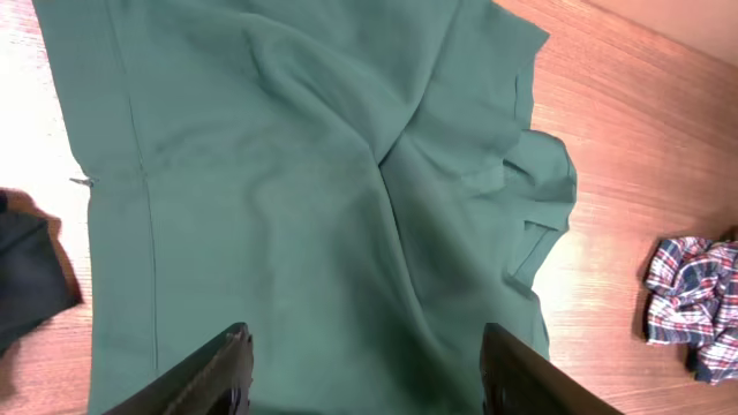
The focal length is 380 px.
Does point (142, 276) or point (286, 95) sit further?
point (286, 95)

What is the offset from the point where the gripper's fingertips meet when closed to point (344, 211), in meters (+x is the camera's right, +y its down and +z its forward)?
(-0.022, -0.031, 0.243)

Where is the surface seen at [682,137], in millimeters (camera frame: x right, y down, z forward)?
(463, -105, 548)

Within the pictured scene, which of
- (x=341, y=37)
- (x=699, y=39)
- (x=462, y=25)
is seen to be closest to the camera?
(x=341, y=37)

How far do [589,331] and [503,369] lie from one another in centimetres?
49.8

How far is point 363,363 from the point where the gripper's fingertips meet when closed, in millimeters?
275

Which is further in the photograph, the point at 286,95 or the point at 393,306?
the point at 393,306

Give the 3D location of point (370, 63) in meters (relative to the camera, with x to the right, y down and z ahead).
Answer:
(0.001, -0.135, 0.349)

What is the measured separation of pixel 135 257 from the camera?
11.04 inches

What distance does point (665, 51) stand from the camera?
524 mm

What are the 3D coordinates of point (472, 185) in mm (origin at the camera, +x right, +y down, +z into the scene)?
(110, -25, 400)

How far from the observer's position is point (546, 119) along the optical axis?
43.9 cm

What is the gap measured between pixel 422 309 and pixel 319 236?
0.389 ft

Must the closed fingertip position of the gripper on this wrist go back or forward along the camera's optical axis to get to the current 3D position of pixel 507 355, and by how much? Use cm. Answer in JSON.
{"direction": "back", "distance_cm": 1.8}

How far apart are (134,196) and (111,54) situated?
0.341 feet

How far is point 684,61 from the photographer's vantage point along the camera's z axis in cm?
54.2

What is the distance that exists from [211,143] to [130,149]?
0.185 ft

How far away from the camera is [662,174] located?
0.533 metres

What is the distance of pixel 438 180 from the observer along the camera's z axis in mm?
382

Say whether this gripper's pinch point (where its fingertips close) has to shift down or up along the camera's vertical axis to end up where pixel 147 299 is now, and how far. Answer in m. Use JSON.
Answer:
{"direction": "down", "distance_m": 0.036}

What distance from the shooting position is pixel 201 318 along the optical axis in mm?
300

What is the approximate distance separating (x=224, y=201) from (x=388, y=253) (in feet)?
0.486

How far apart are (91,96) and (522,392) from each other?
12.67 inches

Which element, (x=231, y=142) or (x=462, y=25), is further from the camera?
(x=462, y=25)

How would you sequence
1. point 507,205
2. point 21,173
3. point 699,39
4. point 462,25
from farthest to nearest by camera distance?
point 699,39
point 507,205
point 462,25
point 21,173

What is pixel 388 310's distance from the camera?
34.7 centimetres

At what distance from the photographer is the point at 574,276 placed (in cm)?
46.9
